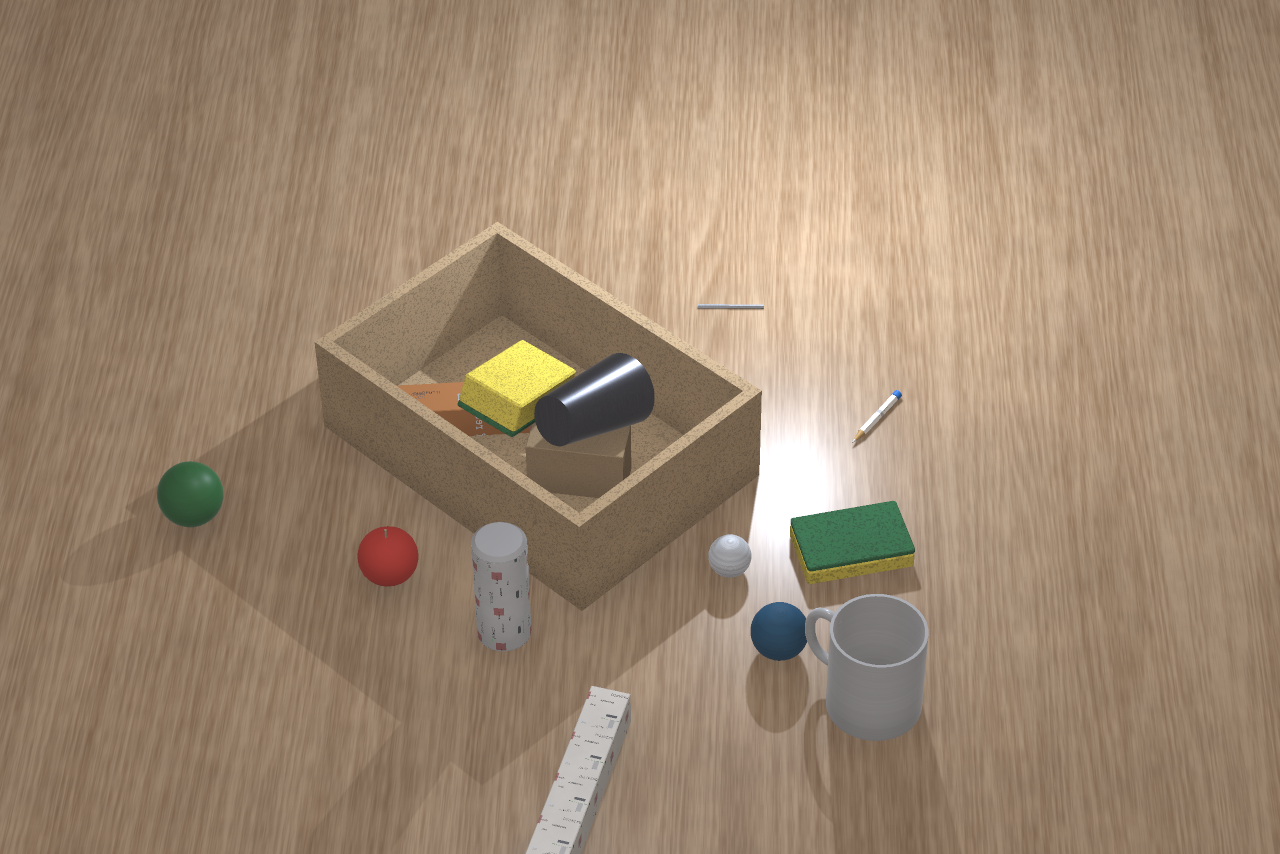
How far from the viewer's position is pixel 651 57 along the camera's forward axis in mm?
3557

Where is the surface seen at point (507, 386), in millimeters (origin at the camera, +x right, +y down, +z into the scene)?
(-133, -41, 2977)

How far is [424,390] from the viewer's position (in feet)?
10.116

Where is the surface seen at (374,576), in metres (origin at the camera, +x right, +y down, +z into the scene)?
(-0.261, 0.147, 2.914)

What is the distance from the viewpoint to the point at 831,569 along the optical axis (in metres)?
2.931

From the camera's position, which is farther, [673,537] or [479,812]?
[673,537]

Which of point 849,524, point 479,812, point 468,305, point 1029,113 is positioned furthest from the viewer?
point 1029,113

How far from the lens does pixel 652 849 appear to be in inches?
106.58

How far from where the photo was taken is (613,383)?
9.740ft

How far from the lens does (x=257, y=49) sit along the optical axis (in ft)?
11.726

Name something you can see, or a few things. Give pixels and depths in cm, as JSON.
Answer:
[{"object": "ball", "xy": [729, 556], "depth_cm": 291.8}]

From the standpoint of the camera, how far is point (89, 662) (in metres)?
2.875

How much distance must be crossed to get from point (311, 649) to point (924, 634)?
23.54 inches

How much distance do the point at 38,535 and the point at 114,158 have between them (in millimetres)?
602

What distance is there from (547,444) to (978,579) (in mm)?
452

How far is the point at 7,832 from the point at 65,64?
1.163 metres

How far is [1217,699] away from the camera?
283.0 centimetres

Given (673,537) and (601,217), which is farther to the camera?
(601,217)
